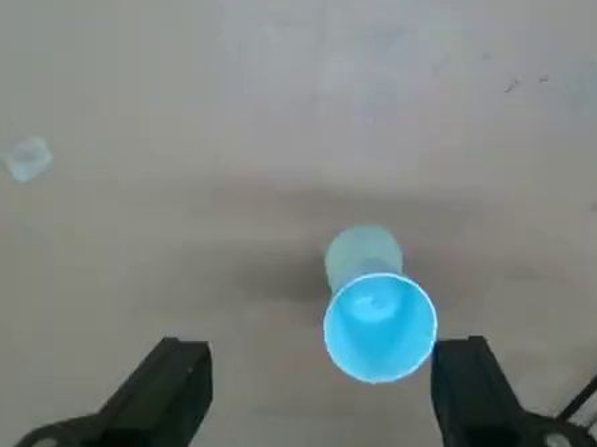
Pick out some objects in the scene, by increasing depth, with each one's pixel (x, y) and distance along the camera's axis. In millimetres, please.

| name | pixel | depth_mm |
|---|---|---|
| light blue cup | [380, 325] | 441 |
| clear plastic piece | [28, 159] | 484 |

